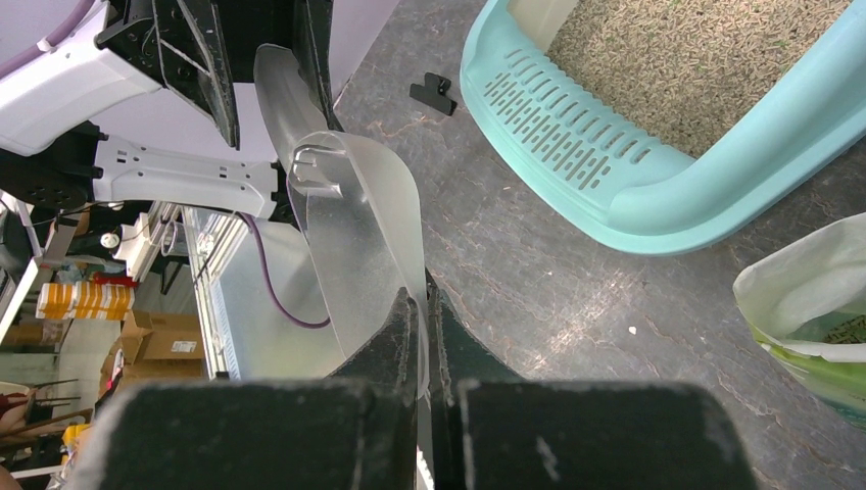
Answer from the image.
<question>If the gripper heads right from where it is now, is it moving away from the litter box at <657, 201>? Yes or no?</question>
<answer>No.</answer>
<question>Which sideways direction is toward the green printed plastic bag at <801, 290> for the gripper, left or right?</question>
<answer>Right.</answer>
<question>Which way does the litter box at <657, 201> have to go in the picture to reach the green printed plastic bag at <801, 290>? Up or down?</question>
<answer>Down.</answer>
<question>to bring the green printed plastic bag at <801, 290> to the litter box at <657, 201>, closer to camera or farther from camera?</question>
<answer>Farther.</answer>
